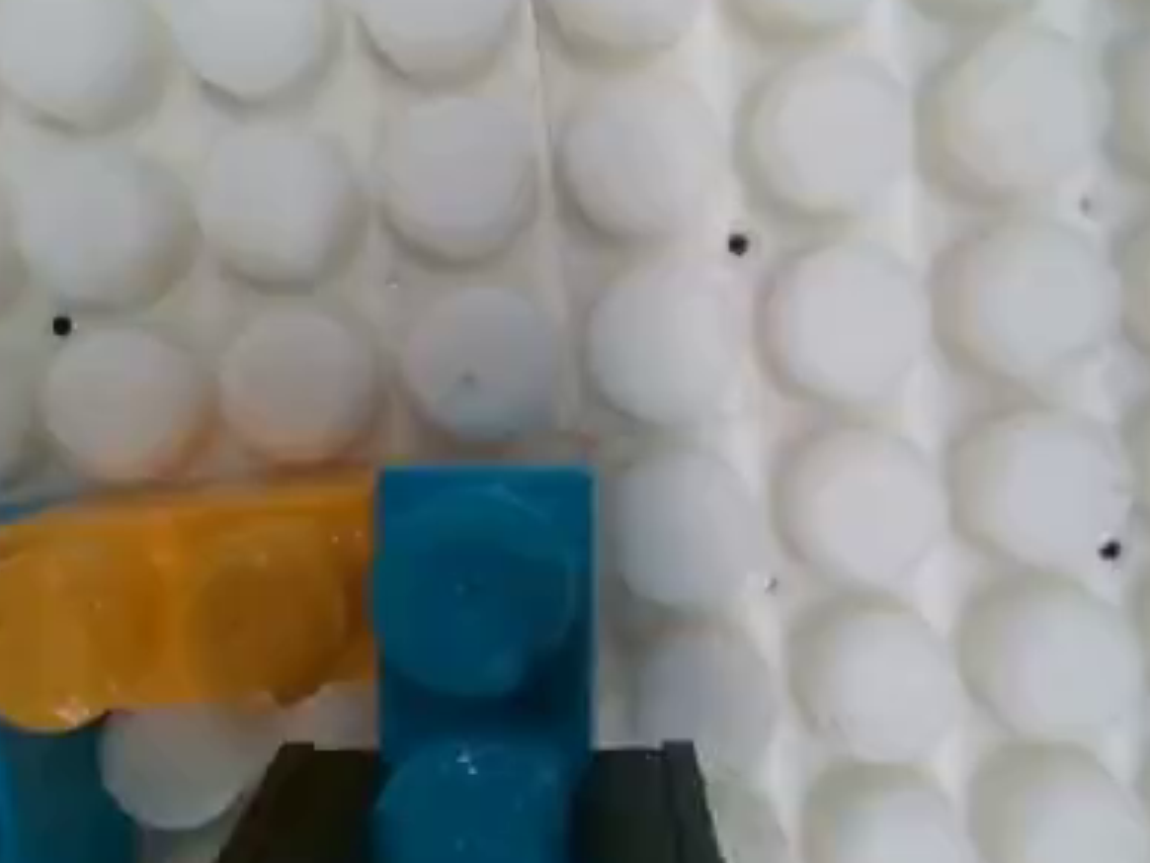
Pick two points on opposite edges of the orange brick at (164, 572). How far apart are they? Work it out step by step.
True size: about 3.3 cm
Edge pixels: (156, 493), (179, 703)
Size in the image = sqrt((179 - 156)^2 + (703 - 493)^2) = 211 px
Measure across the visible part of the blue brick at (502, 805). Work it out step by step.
True size: about 2.3 cm
Edge pixels: (374, 805), (576, 805)
Size in the image = 576 - 374 = 202 px
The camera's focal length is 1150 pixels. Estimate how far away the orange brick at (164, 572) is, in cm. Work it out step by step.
Distance from the camera = focal length * true size / size in the image = 1150 * 3.3 / 211 = 18.0 cm
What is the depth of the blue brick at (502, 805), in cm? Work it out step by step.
Distance from the camera = focal length * true size / size in the image = 1150 * 2.3 / 202 = 13.1 cm
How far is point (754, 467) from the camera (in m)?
0.206
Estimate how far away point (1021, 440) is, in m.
0.193
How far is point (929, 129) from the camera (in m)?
0.195
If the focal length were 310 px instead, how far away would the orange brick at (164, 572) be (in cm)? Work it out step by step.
Distance from the camera = focal length * true size / size in the image = 310 * 3.3 / 211 = 4.8 cm
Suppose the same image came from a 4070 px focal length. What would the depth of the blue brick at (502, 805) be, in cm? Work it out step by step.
Distance from the camera = focal length * true size / size in the image = 4070 * 2.3 / 202 = 46.3 cm
